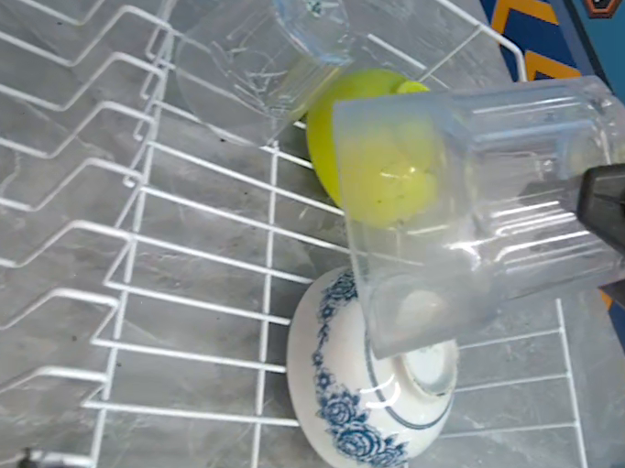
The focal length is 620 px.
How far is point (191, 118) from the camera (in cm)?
38.9
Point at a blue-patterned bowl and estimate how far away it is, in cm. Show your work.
Pixel: (369, 407)
Endpoints: (289, 332), (437, 434)
Apparent size = √((437 - 289)² + (434 - 332)²) = 180 px
True size ≈ 9.9 cm
Depth = focal length × true size / apparent size = 620 × 9.9 / 180 = 34.1 cm
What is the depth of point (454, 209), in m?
0.188
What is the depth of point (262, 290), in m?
0.384
